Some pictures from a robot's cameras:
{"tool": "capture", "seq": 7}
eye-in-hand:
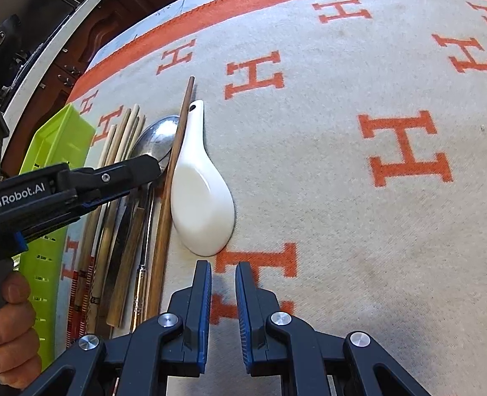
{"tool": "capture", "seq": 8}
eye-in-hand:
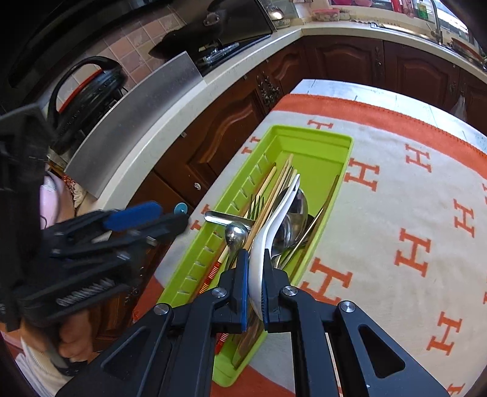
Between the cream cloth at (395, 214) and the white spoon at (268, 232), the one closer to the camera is the white spoon.
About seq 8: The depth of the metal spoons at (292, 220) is 0.187 meters.
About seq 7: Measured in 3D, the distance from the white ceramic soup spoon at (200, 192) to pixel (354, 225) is 0.084 meters.
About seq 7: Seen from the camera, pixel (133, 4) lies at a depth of 0.661 meters.
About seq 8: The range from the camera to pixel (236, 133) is 0.471 meters.
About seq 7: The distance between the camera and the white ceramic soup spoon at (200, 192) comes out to 0.143 meters.
